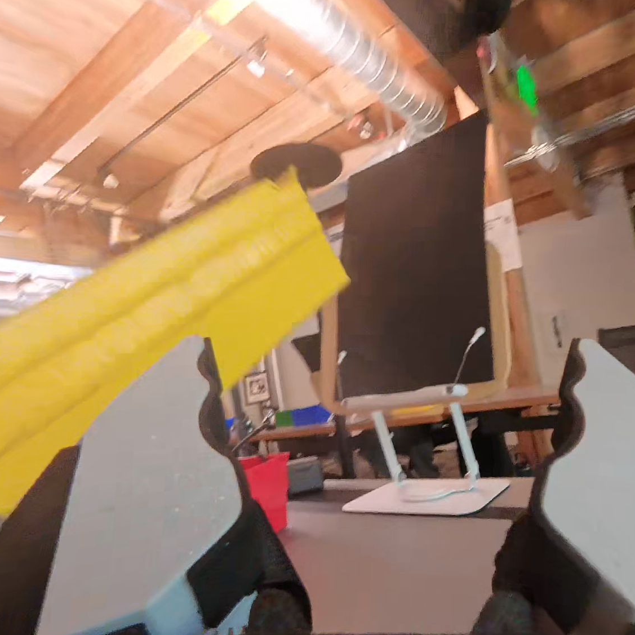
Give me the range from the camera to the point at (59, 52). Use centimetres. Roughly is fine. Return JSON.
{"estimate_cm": 359}
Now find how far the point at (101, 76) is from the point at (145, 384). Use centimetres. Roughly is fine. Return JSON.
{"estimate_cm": 408}
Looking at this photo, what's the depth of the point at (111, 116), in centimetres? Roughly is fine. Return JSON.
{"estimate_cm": 367}
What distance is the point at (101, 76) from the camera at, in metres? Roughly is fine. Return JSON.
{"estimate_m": 3.59}
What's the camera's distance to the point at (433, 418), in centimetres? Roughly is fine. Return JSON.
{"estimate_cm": 191}
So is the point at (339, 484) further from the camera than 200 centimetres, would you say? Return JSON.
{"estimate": false}
